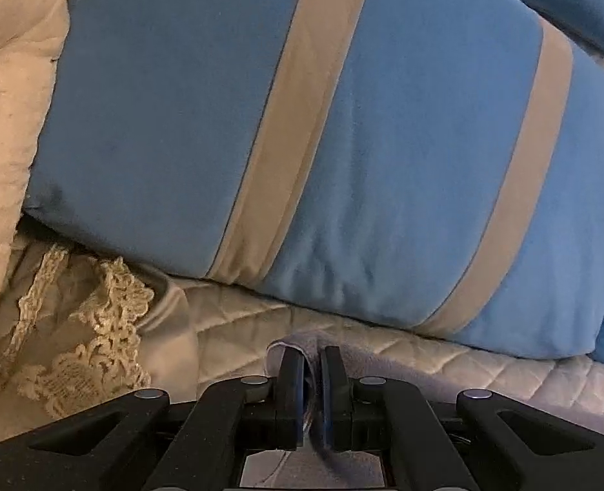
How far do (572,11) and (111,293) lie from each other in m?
0.54

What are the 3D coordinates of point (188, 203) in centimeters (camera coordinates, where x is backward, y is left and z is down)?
(-33.6, 8.1, -3.0)

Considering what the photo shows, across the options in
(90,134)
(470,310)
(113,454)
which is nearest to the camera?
(113,454)

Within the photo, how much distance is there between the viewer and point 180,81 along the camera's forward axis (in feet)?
1.00

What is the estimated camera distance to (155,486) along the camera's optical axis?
2.43 inches

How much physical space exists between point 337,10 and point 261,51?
6.5 centimetres

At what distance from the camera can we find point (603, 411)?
421mm

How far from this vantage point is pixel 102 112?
0.971 feet

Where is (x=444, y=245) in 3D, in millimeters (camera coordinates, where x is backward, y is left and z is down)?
(-387, -118, 0)

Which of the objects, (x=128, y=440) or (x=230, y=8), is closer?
(x=128, y=440)

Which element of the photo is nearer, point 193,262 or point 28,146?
point 28,146

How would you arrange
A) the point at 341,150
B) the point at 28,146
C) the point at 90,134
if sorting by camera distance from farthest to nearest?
the point at 341,150 > the point at 90,134 > the point at 28,146

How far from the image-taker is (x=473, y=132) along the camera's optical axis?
36.3 cm

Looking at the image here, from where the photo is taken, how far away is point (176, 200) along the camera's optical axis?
333 millimetres

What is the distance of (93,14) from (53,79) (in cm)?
5.5

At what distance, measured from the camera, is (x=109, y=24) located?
0.942 feet

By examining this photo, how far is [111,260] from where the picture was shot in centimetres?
35.6

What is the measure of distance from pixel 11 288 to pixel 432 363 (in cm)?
36.4

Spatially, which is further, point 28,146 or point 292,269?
point 292,269

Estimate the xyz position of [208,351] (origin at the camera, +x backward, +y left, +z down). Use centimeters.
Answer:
(-35.5, 7.2, 8.0)

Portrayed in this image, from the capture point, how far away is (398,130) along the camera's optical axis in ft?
1.15

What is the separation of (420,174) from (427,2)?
138 mm

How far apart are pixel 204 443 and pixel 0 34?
0.25m
